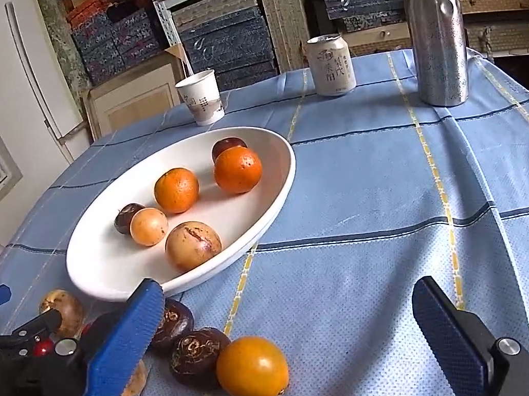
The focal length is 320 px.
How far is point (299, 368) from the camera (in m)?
0.164
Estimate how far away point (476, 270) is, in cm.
17.4
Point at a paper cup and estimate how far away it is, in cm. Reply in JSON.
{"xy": [197, 91], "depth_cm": 49.2}
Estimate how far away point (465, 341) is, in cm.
6.9
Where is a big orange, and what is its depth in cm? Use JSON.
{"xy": [237, 170], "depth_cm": 29.3}
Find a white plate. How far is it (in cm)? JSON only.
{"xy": [106, 263], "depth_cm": 27.5}
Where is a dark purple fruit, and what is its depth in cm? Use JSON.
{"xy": [197, 351], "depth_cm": 16.5}
